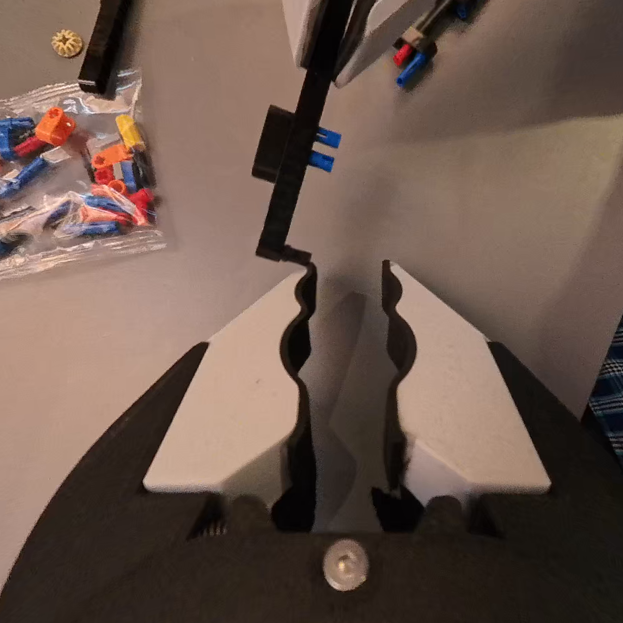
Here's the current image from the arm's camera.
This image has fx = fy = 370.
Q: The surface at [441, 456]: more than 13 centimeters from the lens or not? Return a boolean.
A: False
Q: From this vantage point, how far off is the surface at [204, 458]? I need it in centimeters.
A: Roughly 6.9 centimeters from the viewpoint.
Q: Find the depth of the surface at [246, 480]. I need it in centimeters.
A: Somewhere near 6.7 centimeters.
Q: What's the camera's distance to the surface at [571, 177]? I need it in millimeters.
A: Looks like 157 millimeters.
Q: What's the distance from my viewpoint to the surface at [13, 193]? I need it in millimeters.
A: Maybe 179 millimeters.
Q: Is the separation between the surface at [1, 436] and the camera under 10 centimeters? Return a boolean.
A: False
